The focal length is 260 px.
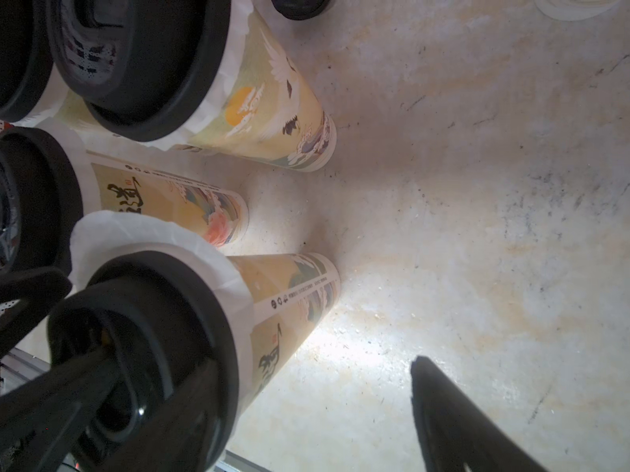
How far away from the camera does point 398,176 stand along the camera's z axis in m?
0.238

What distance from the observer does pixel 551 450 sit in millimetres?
204

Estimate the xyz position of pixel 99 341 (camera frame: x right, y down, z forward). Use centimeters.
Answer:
(-8.4, 3.8, 10.2)

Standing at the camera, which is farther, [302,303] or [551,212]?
[551,212]

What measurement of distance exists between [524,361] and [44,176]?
1.100 ft

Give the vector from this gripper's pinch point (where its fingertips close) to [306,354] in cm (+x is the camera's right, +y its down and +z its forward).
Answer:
(-0.9, 6.7, 18.3)

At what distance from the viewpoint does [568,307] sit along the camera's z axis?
19.7 cm

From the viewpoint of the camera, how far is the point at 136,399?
0.310 ft

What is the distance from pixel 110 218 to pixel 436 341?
244mm

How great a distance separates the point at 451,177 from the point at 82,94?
0.785 feet

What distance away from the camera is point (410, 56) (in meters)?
0.231

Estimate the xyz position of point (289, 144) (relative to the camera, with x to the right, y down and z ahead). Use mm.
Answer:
(-18, -61, 188)

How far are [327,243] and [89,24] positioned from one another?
0.691ft

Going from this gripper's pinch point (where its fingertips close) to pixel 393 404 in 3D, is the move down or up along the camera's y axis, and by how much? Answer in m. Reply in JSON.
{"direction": "down", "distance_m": 0.095}

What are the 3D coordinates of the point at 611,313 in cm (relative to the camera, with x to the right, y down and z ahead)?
(20.8, 5.1, 18.8)

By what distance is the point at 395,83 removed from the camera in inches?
9.32

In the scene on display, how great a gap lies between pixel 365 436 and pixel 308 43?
0.367 meters

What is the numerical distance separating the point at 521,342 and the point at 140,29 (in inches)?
11.32

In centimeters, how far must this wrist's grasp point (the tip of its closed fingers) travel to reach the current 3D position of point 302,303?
7.6

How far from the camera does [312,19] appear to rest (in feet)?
0.867

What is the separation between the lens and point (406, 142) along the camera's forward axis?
0.235 metres

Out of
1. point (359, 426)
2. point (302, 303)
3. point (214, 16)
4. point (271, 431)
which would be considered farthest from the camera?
point (271, 431)

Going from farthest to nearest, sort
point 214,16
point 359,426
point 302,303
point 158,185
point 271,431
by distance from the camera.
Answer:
point 271,431
point 359,426
point 158,185
point 302,303
point 214,16

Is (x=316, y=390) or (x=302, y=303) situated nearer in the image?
(x=302, y=303)

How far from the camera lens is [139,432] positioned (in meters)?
0.064

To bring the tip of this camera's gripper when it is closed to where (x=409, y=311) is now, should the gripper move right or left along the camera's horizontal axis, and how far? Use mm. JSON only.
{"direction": "right", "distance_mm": 85}

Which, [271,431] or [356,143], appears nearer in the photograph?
[356,143]
